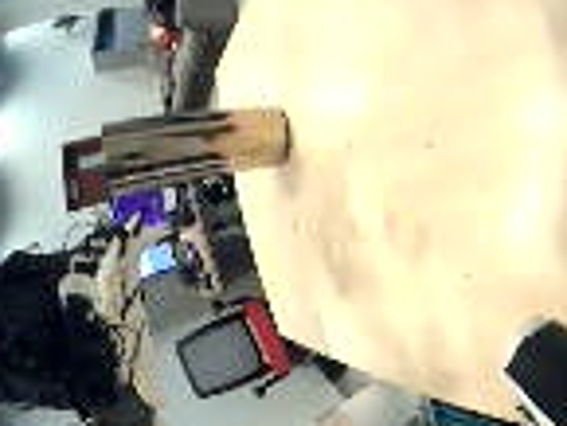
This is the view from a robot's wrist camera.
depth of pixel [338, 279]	18.1 inches
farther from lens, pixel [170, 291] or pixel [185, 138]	Pixel [170, 291]
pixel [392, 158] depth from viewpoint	11.9 inches
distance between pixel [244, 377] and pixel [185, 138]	71.5 inches
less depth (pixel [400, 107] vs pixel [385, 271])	Pixel [400, 107]
